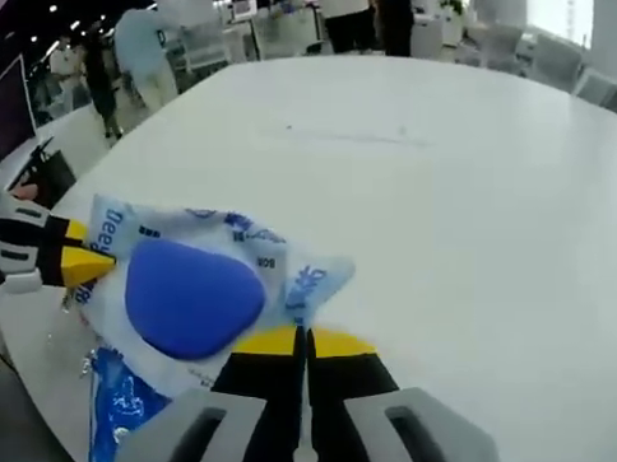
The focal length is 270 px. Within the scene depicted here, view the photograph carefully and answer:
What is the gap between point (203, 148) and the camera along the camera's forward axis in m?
0.457

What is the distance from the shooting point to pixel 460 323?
0.646ft

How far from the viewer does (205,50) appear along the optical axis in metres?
2.142

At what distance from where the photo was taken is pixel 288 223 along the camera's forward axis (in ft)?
0.994

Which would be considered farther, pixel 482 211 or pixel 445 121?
pixel 445 121

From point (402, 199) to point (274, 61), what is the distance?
2.795 feet

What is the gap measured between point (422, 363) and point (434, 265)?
0.319 feet

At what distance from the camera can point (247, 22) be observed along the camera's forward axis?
248.3 cm

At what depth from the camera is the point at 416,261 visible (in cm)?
24.7

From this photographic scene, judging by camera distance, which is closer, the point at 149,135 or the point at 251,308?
the point at 251,308

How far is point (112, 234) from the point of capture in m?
0.173

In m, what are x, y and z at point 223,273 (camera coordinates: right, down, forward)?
(-0.051, 0.026, 0.157)

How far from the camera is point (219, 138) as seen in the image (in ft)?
1.555

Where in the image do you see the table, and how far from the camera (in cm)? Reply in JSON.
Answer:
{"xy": [500, 227], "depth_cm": 25.4}

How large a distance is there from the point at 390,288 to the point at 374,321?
36 millimetres

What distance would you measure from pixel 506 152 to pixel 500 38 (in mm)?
2284

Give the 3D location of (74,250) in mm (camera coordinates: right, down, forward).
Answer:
(-172, 19, 144)

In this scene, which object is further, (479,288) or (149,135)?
(149,135)
